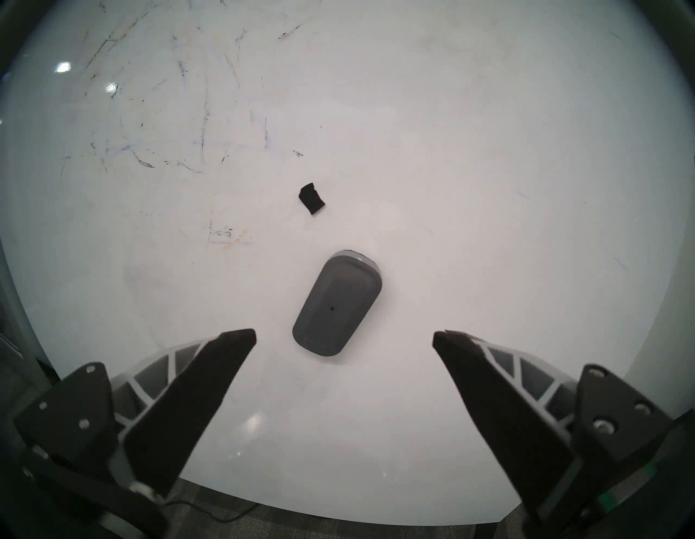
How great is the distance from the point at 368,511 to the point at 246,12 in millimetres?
788

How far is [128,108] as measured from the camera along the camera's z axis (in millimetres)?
228

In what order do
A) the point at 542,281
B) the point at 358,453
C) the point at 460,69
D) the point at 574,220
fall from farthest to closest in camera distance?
1. the point at 358,453
2. the point at 542,281
3. the point at 574,220
4. the point at 460,69

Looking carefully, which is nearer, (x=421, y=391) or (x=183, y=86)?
(x=183, y=86)

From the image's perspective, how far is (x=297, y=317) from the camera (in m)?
0.297

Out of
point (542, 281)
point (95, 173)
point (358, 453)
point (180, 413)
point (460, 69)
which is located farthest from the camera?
point (358, 453)

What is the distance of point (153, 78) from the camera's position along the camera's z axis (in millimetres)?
214

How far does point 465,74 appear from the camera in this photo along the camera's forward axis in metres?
0.182

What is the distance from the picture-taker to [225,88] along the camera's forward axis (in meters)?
0.212

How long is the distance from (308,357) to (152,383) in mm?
265

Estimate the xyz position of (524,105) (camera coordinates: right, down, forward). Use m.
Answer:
(0.143, -0.126, 0.183)

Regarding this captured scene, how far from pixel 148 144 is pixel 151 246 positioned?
11.6 centimetres

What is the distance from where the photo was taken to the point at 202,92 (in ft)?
0.707

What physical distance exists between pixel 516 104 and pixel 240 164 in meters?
0.241

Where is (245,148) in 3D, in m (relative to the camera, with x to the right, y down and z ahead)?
(-0.090, -0.105, 0.232)

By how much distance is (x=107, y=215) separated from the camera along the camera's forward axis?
0.933 feet

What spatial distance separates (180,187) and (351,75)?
197mm

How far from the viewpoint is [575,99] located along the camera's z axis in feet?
0.560

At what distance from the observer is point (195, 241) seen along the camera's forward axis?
0.278 m

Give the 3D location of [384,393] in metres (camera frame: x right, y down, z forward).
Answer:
(0.051, 0.162, 0.321)

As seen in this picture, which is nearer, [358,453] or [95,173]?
[95,173]

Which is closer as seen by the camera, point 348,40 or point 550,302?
point 348,40
